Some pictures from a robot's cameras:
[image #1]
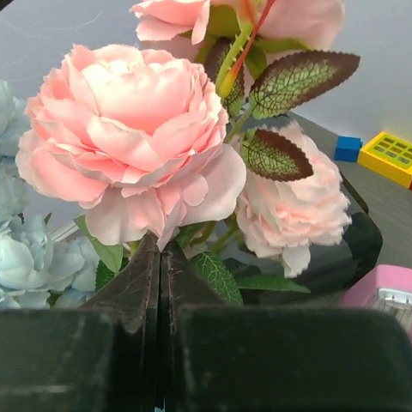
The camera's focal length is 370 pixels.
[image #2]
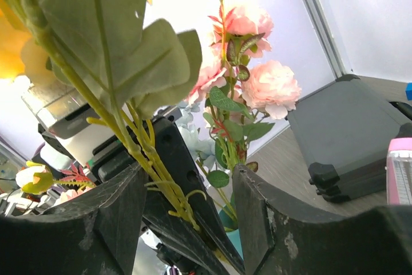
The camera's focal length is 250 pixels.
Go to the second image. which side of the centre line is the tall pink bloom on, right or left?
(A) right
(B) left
A
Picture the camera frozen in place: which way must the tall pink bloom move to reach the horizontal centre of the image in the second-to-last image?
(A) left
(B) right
B
